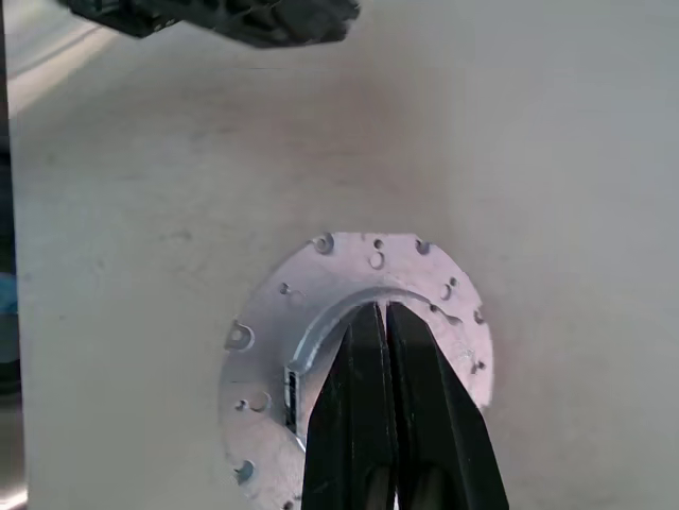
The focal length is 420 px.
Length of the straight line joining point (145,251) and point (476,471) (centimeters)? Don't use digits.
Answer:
Twenty centimetres.
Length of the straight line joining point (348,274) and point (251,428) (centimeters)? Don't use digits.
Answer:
Five centimetres.
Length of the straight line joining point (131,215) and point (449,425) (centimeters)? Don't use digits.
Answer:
Twenty-two centimetres.
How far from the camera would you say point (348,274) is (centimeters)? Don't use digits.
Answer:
Twelve centimetres.
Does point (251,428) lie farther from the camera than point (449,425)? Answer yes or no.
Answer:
Yes.
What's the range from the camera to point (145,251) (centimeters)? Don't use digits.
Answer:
Twenty-two centimetres.
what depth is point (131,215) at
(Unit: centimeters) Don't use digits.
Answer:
Twenty-three centimetres.
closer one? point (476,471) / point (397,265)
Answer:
Point (476,471).
